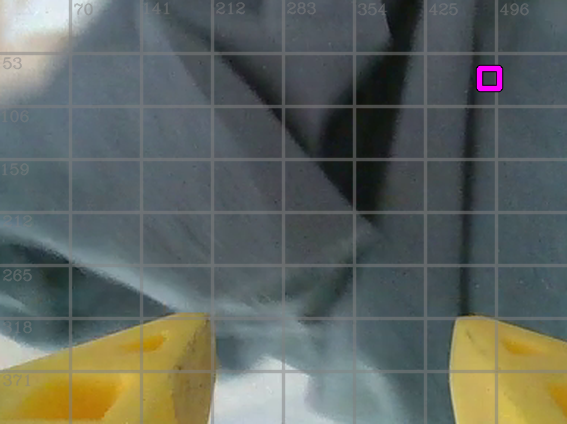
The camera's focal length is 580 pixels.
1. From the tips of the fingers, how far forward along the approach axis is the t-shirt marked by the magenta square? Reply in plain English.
The fingertips would draw level with the t-shirt marked by the magenta square after a forward move of 7.1 centimeters.
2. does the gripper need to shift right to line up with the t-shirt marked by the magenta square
Yep.
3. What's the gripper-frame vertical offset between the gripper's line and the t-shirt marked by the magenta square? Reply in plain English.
Measured in the wrist cam image, the t-shirt marked by the magenta square's vertical distance from the end effector's aim line is 1.9 centimeters up.
